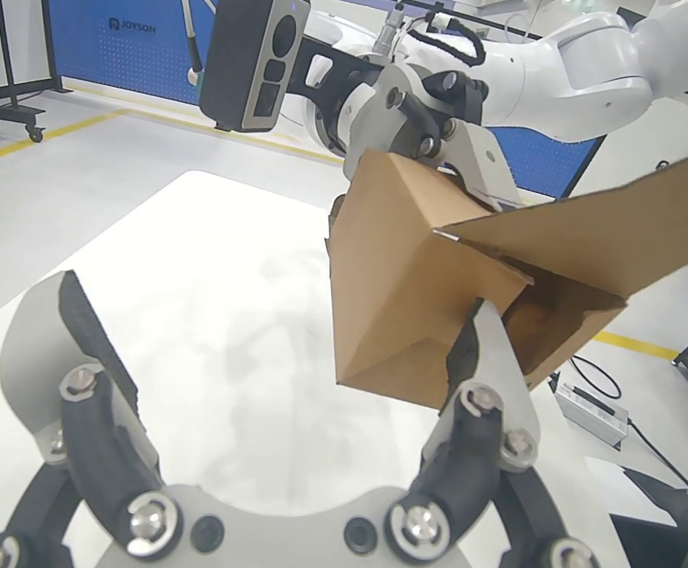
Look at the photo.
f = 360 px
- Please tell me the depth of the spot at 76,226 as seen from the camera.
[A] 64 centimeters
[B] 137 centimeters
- [B] 137 centimeters
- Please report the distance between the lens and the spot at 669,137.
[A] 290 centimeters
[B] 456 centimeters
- [A] 290 centimeters
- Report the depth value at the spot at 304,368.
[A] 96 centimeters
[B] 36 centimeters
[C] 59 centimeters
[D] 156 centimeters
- [B] 36 centimeters
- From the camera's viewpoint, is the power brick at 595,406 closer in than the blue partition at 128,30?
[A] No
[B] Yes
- [B] Yes
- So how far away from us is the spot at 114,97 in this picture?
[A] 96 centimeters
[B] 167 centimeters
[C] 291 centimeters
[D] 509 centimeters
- [C] 291 centimeters
